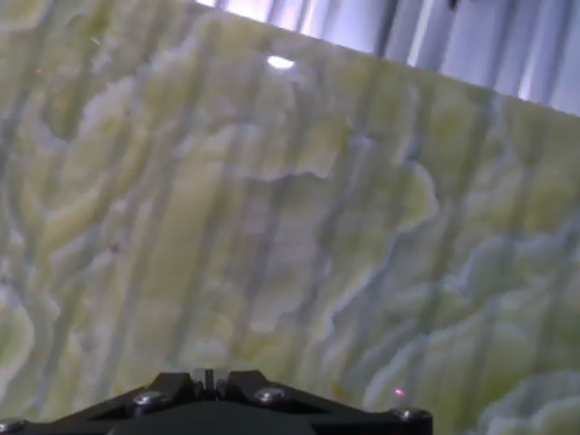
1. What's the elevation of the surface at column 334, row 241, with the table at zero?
0.0 cm
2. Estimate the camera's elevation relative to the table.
44.1 cm
